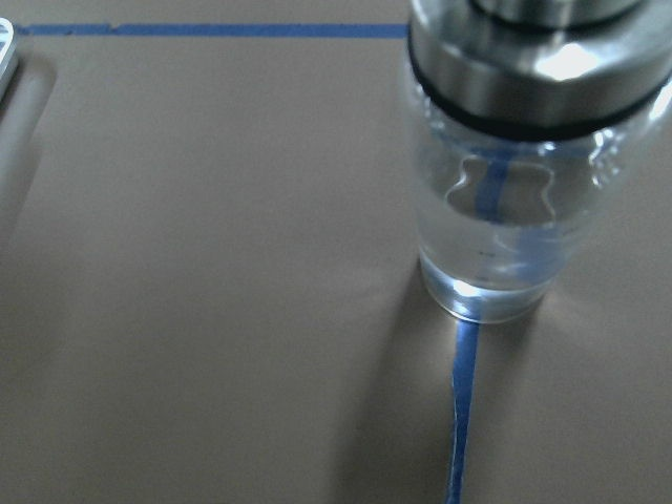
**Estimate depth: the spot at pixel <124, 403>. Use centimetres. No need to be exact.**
25 centimetres or so.

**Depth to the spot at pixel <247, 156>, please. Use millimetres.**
Roughly 283 millimetres from the viewpoint.

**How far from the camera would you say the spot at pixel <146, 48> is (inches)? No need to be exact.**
Looks like 13 inches.

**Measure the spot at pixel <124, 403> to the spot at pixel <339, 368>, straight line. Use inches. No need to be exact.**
About 4 inches apart.

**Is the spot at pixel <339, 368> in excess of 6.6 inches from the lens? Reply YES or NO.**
YES.

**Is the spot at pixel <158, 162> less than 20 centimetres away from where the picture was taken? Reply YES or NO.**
NO.

